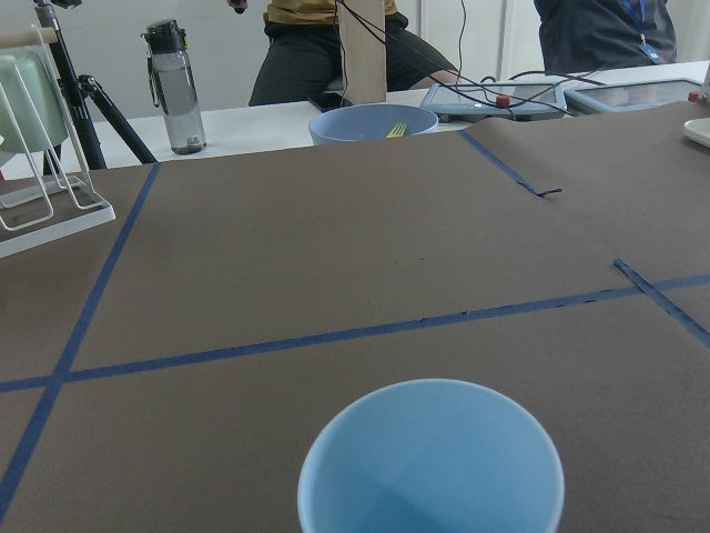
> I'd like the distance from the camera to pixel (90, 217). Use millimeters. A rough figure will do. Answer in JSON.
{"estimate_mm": 503}
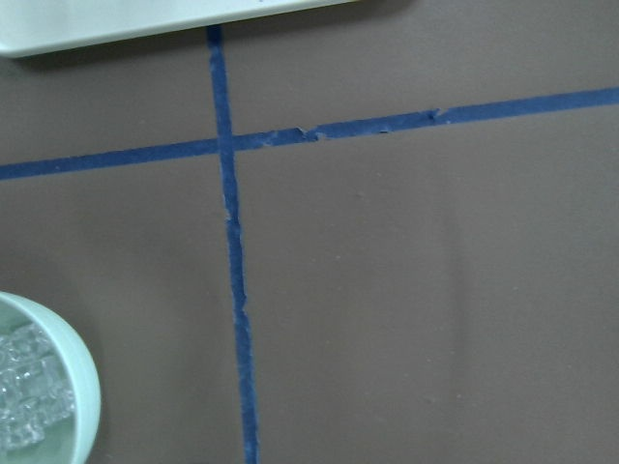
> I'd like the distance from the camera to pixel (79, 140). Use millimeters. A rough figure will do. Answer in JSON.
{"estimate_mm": 296}
